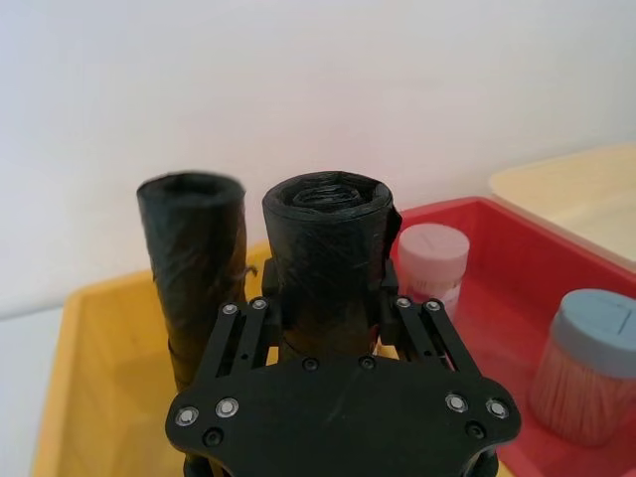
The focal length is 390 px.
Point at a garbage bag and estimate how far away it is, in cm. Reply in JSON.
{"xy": [332, 223], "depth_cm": 13.2}
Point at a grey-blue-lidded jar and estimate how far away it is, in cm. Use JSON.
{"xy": [583, 387], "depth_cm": 21.4}
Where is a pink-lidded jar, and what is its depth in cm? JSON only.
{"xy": [431, 248], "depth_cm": 27.8}
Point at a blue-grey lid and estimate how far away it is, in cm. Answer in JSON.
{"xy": [594, 320], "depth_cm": 21.0}
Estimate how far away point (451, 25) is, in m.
0.397
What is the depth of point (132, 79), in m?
0.307
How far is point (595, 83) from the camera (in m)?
0.518
